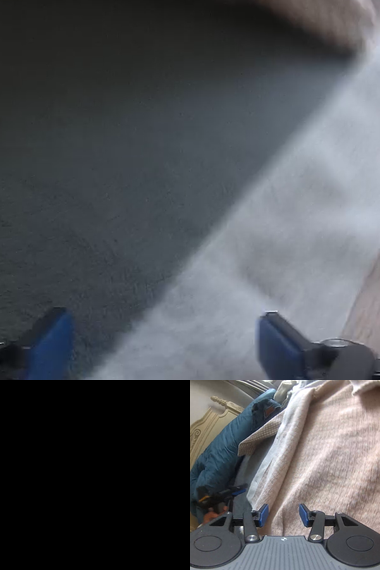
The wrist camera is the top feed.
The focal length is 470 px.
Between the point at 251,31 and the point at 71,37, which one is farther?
the point at 251,31

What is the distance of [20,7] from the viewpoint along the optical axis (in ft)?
0.889

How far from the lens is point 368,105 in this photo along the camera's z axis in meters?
0.297

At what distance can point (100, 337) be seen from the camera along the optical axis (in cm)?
16.5

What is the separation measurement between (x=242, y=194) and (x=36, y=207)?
0.094 metres

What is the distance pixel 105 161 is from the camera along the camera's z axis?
8.40 inches

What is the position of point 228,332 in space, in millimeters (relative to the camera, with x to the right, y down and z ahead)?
(15, 55, 178)

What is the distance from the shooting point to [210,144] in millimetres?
236

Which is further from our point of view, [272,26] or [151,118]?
[272,26]

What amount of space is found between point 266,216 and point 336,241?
0.121 ft

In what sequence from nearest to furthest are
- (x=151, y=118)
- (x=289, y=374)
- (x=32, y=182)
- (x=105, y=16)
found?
(x=289, y=374) < (x=32, y=182) < (x=151, y=118) < (x=105, y=16)

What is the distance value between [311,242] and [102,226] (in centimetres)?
9.6

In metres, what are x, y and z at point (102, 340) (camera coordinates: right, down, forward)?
(-0.032, 0.055, 0.164)

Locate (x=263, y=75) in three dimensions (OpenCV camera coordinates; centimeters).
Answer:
(4.5, -7.1, 28.4)

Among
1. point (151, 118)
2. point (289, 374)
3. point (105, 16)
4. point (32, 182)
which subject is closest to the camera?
point (289, 374)

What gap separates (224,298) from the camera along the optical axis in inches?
7.36

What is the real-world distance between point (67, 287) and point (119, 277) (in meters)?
0.021

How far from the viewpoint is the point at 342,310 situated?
0.196 metres

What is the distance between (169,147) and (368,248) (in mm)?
110

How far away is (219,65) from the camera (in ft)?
0.916

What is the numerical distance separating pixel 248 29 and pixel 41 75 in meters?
0.149

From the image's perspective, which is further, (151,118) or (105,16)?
(105,16)

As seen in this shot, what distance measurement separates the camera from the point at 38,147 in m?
0.209
